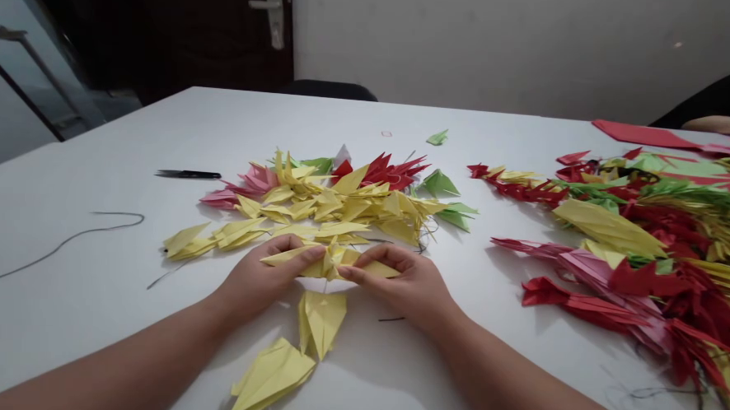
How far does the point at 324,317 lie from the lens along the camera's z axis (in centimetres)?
21.4

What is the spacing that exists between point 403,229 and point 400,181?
12.4cm

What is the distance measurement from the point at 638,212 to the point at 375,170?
373 mm

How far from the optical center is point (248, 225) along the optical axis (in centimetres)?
30.5

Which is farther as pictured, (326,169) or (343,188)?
(326,169)

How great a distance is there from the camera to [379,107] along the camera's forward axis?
0.849 meters

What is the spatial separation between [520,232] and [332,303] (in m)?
0.308

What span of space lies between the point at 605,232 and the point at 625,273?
0.313 feet

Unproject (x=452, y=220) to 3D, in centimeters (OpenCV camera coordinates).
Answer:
(12.4, 3.1, 39.7)

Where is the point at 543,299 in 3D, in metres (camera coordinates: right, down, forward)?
(0.192, 0.137, 0.294)

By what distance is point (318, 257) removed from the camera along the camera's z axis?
23.1 centimetres

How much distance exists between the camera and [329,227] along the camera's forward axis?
0.329 m

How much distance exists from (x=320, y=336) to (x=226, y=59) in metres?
1.623

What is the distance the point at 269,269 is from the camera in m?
0.204

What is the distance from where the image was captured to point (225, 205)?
13.32 inches

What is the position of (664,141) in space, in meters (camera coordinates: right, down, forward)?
(0.868, -0.238, 0.914)

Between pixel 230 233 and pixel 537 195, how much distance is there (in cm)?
47.3

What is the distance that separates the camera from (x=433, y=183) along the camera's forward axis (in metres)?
0.456

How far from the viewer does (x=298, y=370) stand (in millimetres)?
179
